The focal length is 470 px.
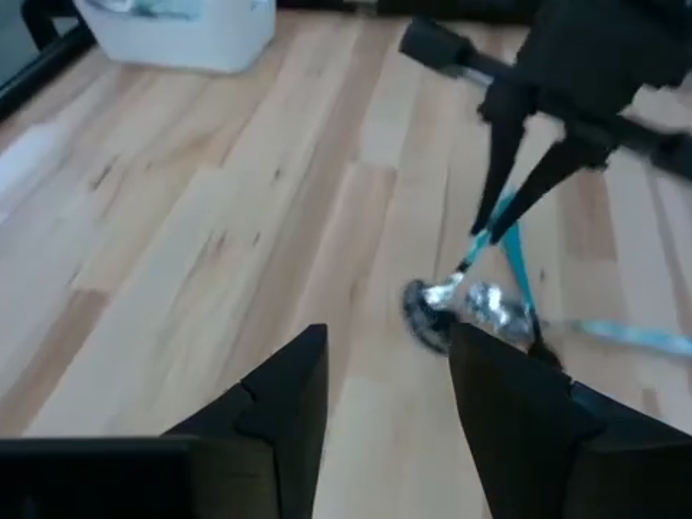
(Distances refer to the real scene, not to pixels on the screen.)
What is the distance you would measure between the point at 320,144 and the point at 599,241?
25.2 cm

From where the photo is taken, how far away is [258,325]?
317mm

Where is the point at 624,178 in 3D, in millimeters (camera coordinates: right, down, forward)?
(241, -71, 401)

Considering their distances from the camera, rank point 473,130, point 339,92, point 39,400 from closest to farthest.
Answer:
point 39,400 → point 473,130 → point 339,92

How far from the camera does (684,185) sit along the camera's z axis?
39.4 centimetres

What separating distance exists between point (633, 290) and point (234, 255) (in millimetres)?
291

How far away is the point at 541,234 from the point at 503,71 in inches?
6.01

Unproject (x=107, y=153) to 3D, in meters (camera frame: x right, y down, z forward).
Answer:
(-0.225, -0.100, 0.439)

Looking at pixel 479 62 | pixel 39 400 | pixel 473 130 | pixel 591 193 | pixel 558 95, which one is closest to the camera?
pixel 558 95

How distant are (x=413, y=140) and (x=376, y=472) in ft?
0.979

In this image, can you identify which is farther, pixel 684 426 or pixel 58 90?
pixel 58 90

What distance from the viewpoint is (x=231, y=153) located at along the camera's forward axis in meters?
0.436

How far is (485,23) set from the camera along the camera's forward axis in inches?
23.12

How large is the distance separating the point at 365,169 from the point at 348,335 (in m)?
0.169

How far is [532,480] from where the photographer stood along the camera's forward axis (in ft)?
0.226

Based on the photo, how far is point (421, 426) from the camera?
271mm

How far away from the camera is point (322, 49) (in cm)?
55.5

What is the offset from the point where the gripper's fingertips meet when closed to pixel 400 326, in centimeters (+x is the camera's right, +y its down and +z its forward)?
(2.6, 2.5, 20.4)

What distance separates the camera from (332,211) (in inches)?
15.12

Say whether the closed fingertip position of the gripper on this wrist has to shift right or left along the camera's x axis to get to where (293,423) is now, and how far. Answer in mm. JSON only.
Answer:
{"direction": "left", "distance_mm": 18}

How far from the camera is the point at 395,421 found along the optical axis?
0.894ft

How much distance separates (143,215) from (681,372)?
404 mm

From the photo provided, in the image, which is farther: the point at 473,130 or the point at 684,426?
the point at 473,130

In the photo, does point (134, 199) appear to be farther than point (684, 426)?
Yes

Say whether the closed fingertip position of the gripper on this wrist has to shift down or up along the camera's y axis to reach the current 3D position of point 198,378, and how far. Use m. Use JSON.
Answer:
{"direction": "down", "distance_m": 0.055}

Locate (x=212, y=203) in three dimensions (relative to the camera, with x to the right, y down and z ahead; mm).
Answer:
(-112, -46, 392)

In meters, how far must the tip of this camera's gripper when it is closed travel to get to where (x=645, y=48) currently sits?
0.171
